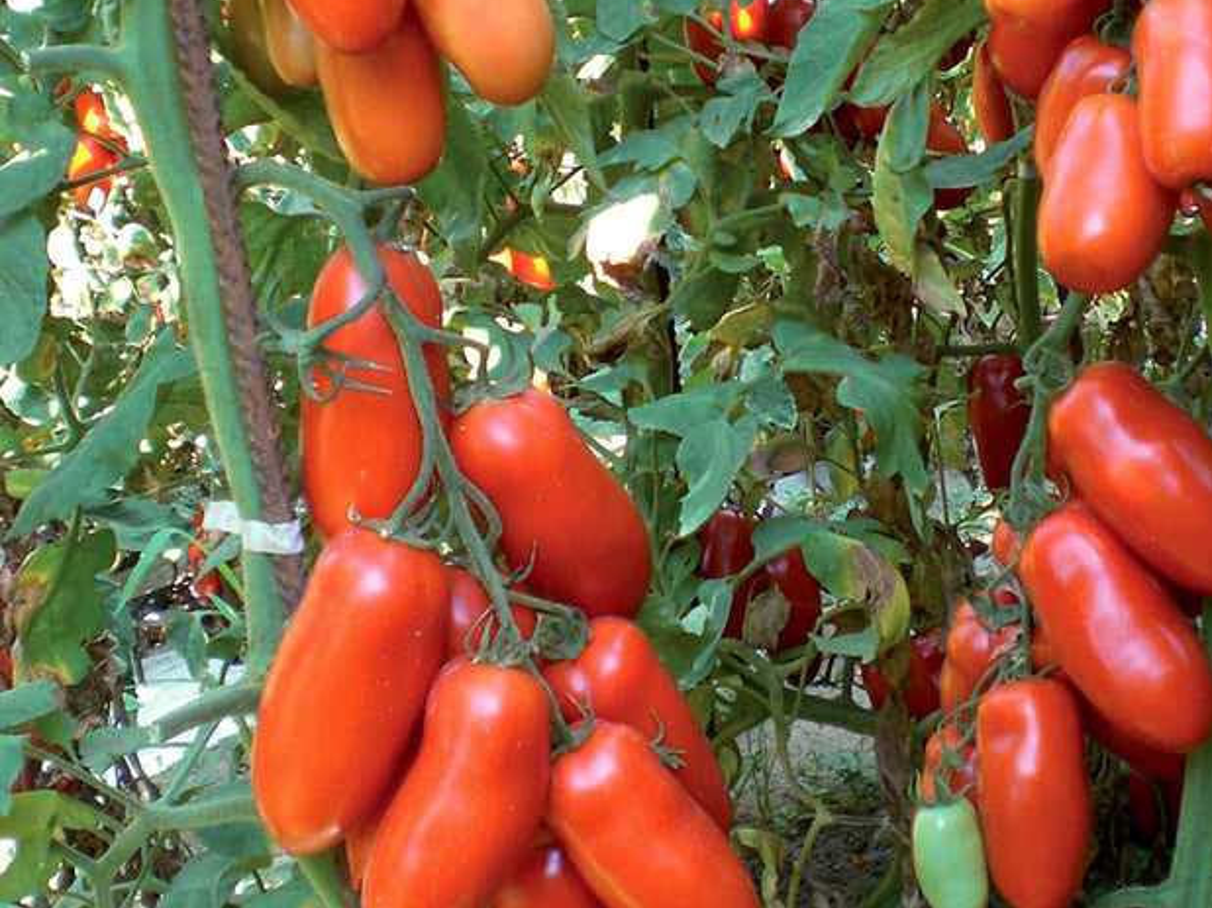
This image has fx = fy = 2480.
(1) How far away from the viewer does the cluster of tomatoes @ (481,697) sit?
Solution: 0.660 meters
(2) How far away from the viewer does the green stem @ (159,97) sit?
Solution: 0.674 meters
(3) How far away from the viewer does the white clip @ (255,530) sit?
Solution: 0.690 meters
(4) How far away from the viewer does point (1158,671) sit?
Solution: 0.785 meters
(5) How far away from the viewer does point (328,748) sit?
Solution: 0.656 meters
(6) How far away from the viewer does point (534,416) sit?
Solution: 0.707 meters
